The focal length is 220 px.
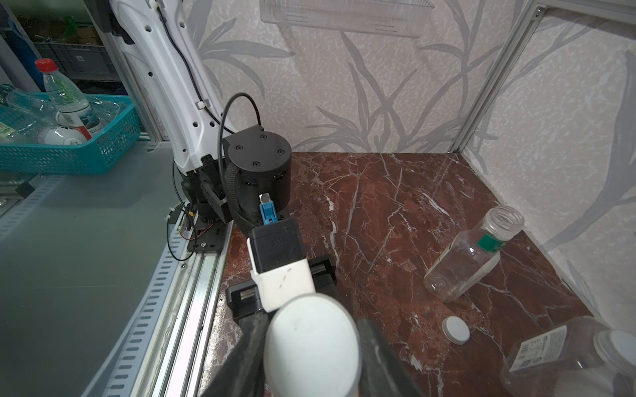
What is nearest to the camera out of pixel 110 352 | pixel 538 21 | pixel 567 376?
pixel 567 376

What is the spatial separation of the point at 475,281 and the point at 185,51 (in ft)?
1.66

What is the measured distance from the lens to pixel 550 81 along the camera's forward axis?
52.4 centimetres

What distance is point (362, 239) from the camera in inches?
20.12

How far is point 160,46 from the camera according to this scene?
239 millimetres

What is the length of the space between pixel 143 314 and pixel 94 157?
1.389 ft

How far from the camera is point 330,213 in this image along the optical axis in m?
0.56

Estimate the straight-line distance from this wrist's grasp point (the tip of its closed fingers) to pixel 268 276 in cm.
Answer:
5.3

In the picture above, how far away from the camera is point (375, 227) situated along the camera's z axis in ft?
1.76

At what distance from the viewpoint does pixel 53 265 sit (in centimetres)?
43.6

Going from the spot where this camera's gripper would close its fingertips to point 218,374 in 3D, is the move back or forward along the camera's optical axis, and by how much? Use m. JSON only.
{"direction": "back", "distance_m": 0.031}

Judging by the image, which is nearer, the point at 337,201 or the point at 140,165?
the point at 337,201

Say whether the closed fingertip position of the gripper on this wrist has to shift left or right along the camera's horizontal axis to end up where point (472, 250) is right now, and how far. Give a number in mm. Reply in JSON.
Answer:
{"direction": "right", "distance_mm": 245}

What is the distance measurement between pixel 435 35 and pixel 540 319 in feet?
2.10

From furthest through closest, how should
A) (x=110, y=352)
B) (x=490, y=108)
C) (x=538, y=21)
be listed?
1. (x=490, y=108)
2. (x=538, y=21)
3. (x=110, y=352)

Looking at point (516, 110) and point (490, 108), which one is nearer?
point (516, 110)

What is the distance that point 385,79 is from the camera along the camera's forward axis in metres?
0.65

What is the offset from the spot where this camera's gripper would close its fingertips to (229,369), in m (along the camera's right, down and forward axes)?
(-0.024, -0.004, -0.030)

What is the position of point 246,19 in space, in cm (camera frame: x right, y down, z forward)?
(-15.9, -41.6, 55.0)

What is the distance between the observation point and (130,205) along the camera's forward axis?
542 mm

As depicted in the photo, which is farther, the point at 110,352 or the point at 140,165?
the point at 140,165

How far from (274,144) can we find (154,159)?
24.07 inches

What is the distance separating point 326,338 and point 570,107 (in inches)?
28.86

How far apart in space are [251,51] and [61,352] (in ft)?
2.24

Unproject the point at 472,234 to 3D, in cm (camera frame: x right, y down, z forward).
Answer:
(24.6, 4.8, 33.9)

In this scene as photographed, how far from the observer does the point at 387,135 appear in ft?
2.54

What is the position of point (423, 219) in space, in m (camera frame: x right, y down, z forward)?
(0.283, 0.044, 0.559)
